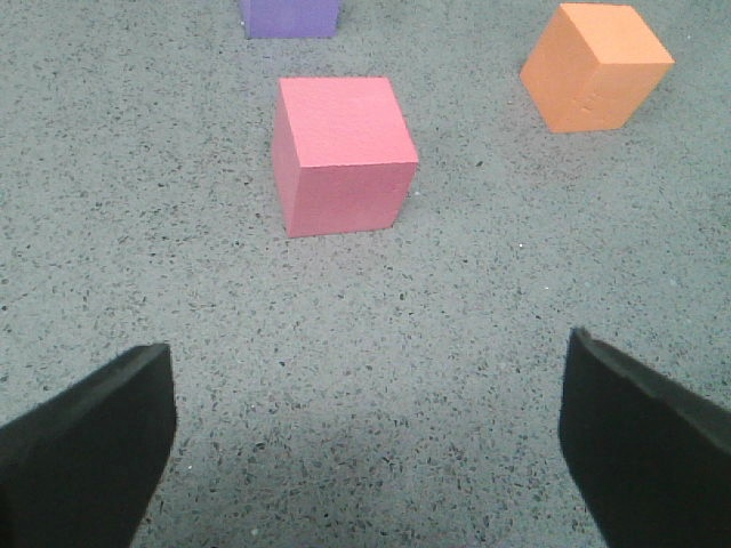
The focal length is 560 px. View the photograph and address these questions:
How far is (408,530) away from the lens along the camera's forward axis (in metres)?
0.23

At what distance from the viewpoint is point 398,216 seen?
32.4cm

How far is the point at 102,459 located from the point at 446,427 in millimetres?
206

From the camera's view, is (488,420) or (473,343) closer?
(488,420)

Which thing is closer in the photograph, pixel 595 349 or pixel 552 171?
pixel 595 349

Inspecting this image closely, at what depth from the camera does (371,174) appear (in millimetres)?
272

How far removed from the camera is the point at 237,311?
0.890 ft

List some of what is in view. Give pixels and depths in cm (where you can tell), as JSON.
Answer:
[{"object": "pink-red cube", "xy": [340, 154], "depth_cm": 26.4}, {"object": "orange cube", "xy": [594, 64], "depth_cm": 35.0}, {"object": "purple cube", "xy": [291, 17]}]

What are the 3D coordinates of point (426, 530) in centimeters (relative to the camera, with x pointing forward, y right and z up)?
(23.5, 2.5, -11.8)

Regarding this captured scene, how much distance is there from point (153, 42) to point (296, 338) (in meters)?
0.22

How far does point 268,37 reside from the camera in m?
0.38

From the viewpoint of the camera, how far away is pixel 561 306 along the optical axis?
31.2 cm

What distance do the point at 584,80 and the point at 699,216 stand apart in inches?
4.72

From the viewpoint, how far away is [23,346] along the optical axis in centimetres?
24.3

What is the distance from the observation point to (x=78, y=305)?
0.26 metres

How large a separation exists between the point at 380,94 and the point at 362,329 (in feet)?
0.40

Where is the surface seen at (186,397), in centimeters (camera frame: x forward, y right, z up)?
(24.5, -7.8, -6.5)

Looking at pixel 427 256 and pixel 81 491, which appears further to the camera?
pixel 427 256
